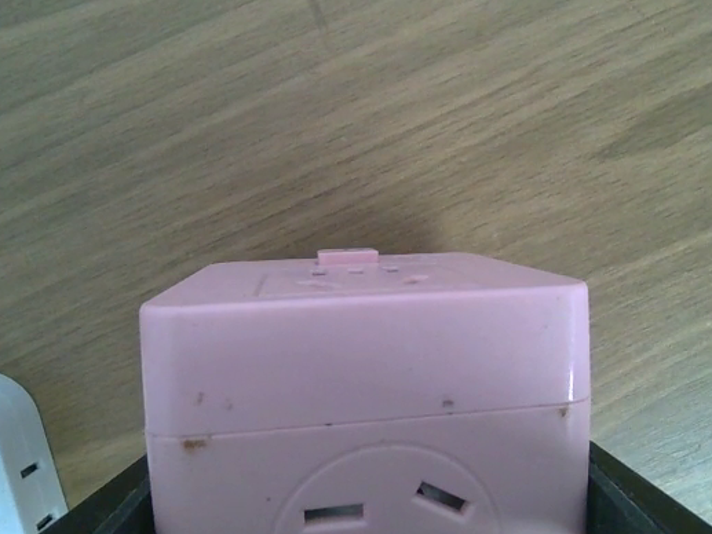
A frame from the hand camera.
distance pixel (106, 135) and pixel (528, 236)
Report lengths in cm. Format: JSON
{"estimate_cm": 10.5}
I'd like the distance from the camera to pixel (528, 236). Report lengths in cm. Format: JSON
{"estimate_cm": 13.1}
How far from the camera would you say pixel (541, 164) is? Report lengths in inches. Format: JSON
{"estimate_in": 5.1}
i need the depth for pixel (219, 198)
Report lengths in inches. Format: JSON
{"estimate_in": 5.2}
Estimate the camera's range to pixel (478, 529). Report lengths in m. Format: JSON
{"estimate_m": 0.072}
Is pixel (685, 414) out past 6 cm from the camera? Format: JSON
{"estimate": true}
